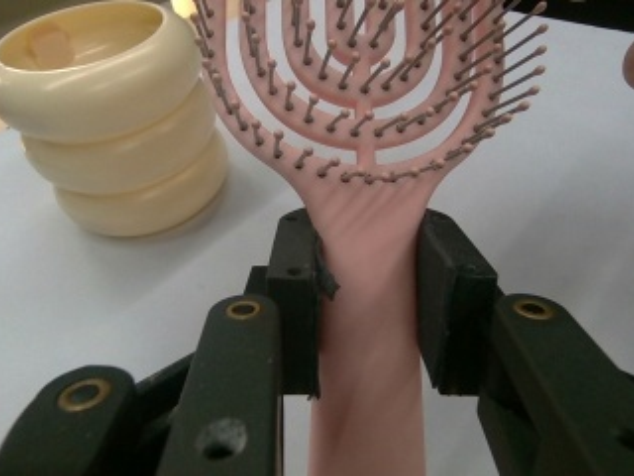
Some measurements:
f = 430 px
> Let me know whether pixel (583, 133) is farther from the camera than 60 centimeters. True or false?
False
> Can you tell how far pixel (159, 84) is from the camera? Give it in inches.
7.7 inches.
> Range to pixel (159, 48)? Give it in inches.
Roughly 7.7 inches from the viewpoint.
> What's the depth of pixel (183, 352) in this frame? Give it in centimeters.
Approximately 19.9 centimeters.
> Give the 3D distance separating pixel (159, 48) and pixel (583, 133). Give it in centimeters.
It's about 26.4 centimeters.
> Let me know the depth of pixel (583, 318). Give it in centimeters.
19.4 centimeters from the camera.
